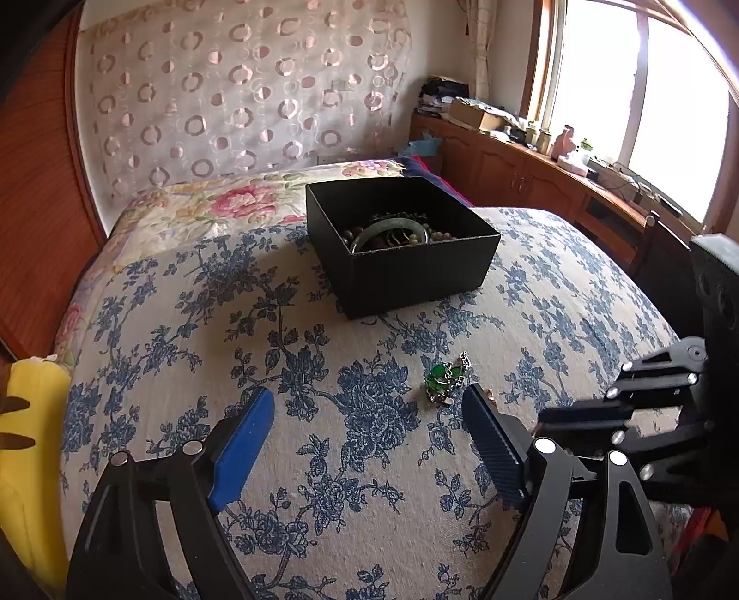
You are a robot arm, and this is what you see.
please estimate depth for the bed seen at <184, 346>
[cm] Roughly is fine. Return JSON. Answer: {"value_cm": 18}
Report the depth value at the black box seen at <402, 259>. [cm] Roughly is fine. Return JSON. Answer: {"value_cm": 18}
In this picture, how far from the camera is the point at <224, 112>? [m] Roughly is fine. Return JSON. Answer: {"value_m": 1.32}
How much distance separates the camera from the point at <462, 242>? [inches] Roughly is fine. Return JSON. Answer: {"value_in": 7}
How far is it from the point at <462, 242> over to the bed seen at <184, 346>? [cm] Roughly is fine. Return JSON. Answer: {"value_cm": 21}
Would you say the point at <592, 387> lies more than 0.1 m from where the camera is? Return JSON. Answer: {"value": true}
